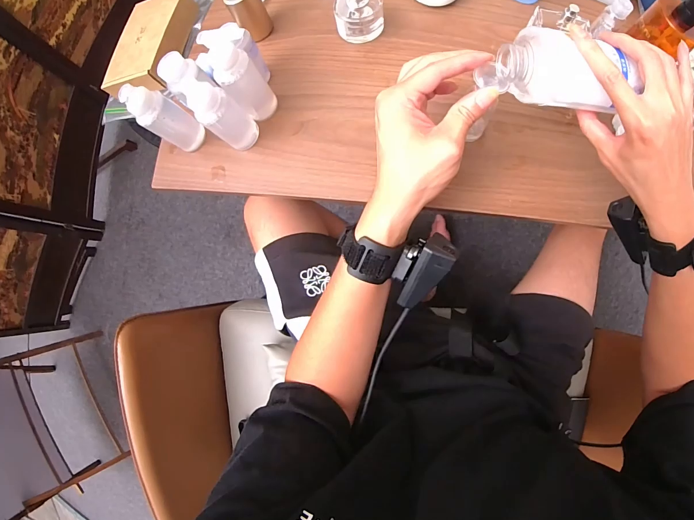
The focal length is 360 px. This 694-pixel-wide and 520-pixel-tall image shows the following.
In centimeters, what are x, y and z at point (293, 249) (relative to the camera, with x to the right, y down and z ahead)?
(-8.2, -1.5, 54.3)

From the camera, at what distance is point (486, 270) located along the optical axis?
89.9cm

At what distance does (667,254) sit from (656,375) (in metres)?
0.159

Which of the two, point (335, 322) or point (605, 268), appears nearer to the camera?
point (335, 322)

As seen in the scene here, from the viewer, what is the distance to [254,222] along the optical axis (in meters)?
0.562

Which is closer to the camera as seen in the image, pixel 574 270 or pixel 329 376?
pixel 329 376

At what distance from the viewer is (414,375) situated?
1.409 ft

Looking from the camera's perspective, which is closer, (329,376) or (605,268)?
(329,376)

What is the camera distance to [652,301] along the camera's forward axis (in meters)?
0.248

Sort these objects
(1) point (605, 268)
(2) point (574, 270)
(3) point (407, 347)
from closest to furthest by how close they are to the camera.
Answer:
(3) point (407, 347) < (2) point (574, 270) < (1) point (605, 268)

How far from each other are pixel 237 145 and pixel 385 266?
22.1cm

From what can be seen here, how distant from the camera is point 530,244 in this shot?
35.57 inches

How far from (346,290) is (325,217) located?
26.8 cm

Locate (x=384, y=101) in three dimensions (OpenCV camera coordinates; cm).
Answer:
(2.3, -11.3, 23.5)

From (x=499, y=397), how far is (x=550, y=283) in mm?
245

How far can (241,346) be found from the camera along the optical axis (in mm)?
618

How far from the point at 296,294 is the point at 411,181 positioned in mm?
311

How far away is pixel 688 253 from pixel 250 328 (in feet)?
2.074

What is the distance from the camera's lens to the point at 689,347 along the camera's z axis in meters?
0.217

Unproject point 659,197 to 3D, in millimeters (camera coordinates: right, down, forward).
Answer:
(231, -46, 187)

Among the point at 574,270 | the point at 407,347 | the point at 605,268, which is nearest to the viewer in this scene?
the point at 407,347

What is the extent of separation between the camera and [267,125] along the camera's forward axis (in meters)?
0.378

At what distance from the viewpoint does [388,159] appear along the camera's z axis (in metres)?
0.248
